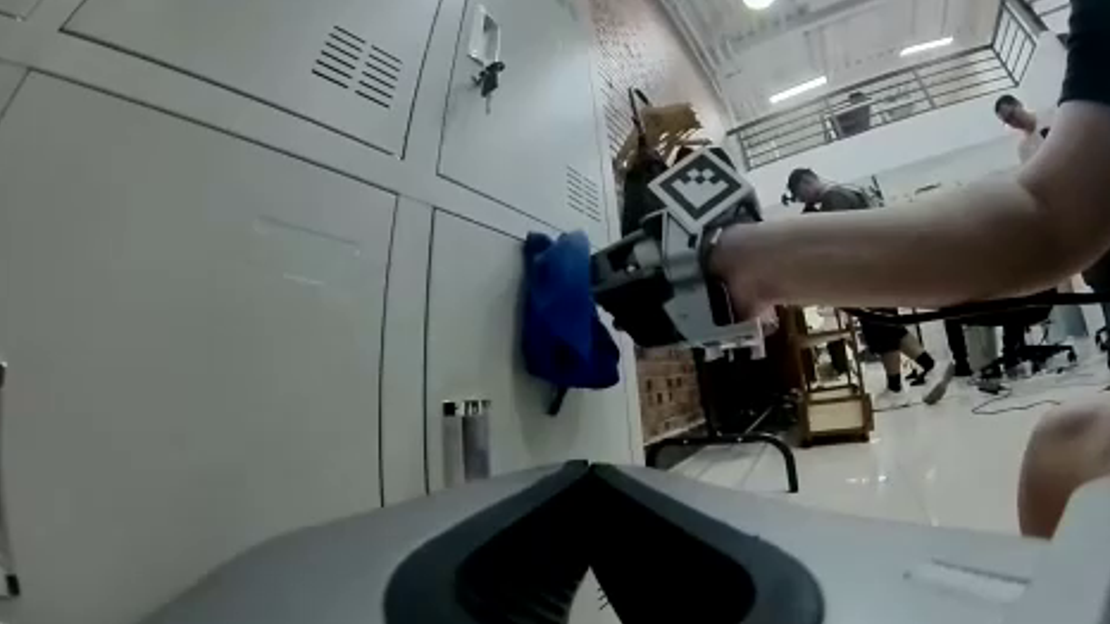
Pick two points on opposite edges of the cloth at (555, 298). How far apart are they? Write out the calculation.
True span ≈ 15.2 cm
Edge pixels: (537, 234), (580, 386)
Span in the image = √((580 − 537)² + (386 − 234)²) = 158 px
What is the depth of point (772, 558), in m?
0.044
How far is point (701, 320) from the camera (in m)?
0.243
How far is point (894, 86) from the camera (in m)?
3.402
